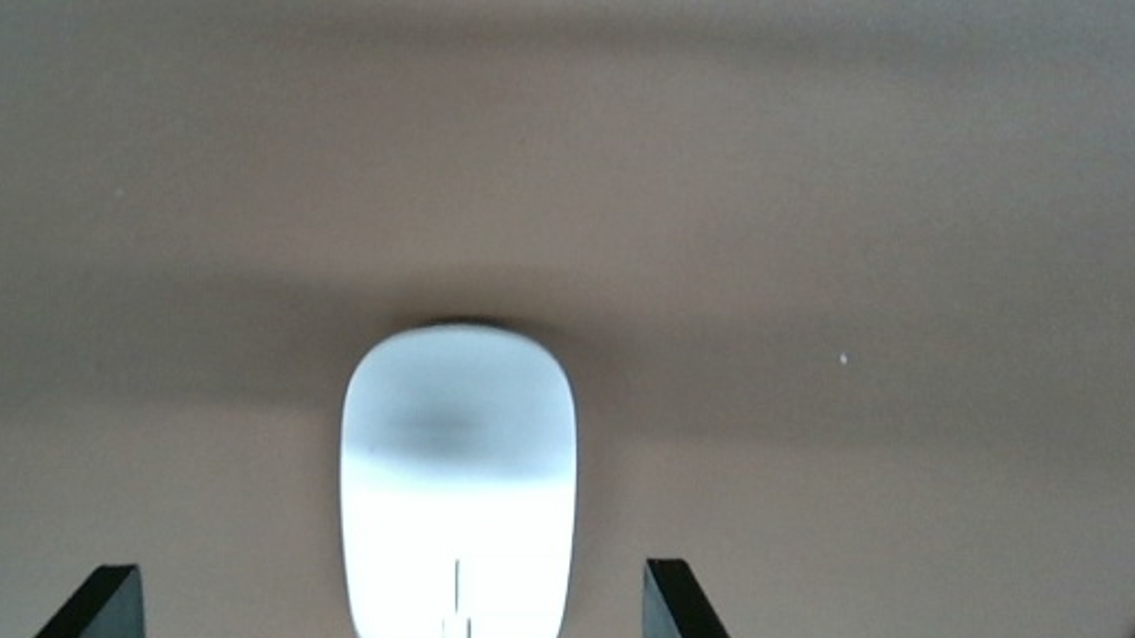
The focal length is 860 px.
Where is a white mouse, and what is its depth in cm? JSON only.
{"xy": [460, 412], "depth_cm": 20.5}
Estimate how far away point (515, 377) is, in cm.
20.6
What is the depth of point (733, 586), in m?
0.250
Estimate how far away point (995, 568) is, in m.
0.244
